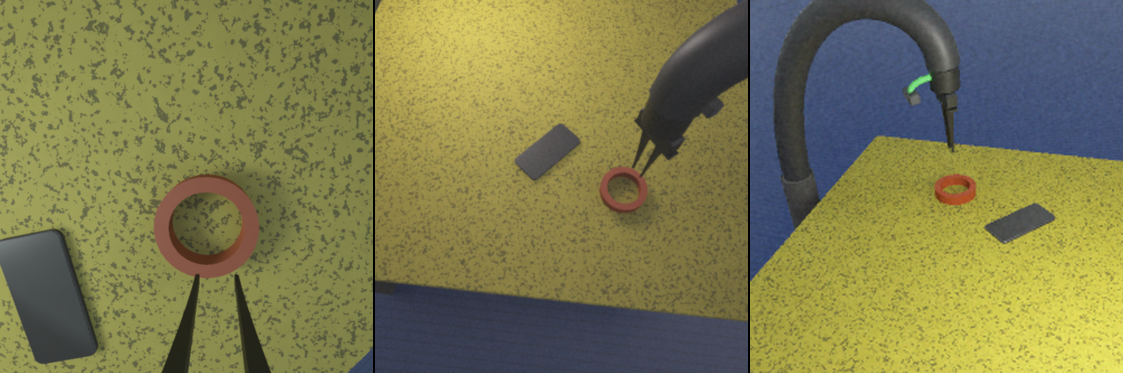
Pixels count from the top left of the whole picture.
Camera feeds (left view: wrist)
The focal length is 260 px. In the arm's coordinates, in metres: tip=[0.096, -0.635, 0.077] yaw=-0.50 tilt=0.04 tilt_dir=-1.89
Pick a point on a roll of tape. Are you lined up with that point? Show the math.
Roll of tape: pixel (202, 261)
Where the gripper would land: (216, 220)
Error right in the picture ~ -0.014 m
Error up in the picture ~ -0.039 m
Picture right, in the arm's axes = (cos(yaw), sin(yaw)) = (cos(-0.50), sin(-0.50)) = (0.878, -0.479)
Picture up, in the arm's axes = (-sin(yaw), cos(yaw)) = (0.479, 0.878)
Move = error right * picture right + error up * picture up = -0.014 * (0.878, -0.479) + (-0.039) * (0.479, 0.878) = (-0.031, -0.028) m
Goal = tip + move = (0.096, -0.635) + (-0.031, -0.028) = (0.065, -0.663) m
Distance to move = sqrt((-0.031)**2 + (-0.028)**2) = 0.042 m
Lined up (within 0.02 m)? 0.042 >= 0.02, so no
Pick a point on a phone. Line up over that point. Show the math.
Phone: pixel (47, 295)
Where the gripper would land: (216, 220)
Error right in the picture ~ -0.189 m
Error up in the picture ~ -0.086 m
Picture right, in the arm's axes = (cos(yaw), sin(yaw)) = (cos(-0.50), sin(-0.50)) = (0.878, -0.479)
Picture up, in the arm's axes = (-sin(yaw), cos(yaw)) = (0.479, 0.878)
Move = error right * picture right + error up * picture up = -0.189 * (0.878, -0.479) + (-0.086) * (0.479, 0.878) = (-0.207, 0.015) m
Goal = tip + move = (0.096, -0.635) + (-0.207, 0.015) = (-0.111, -0.620) m
Distance to move = sqrt((-0.207)**2 + 0.015**2) = 0.208 m
Lined up before moving (within 0.02 m)? 0.208 >= 0.02, so no
